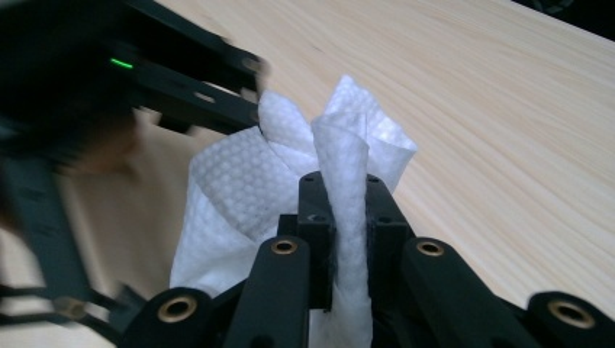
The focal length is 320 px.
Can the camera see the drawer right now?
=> No.
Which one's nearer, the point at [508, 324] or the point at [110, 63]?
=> The point at [508, 324] is nearer.
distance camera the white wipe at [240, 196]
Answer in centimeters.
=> 9.5 cm from the camera.
